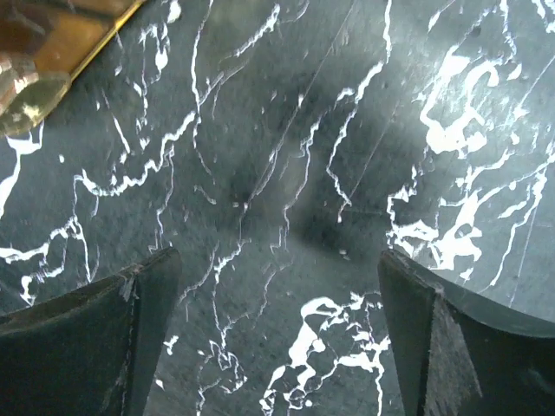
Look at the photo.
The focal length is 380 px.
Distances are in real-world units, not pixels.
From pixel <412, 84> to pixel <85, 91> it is 15.9 cm.
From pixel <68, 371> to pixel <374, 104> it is 14.5 cm.
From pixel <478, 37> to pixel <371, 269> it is 11.3 cm.
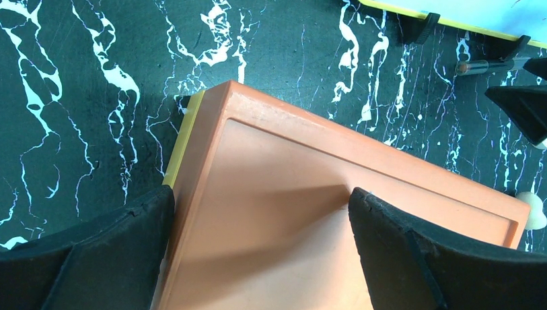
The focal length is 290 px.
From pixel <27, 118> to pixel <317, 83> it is 24.8 cm.
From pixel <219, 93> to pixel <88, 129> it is 16.0 cm.
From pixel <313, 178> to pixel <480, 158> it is 37.5 cm.
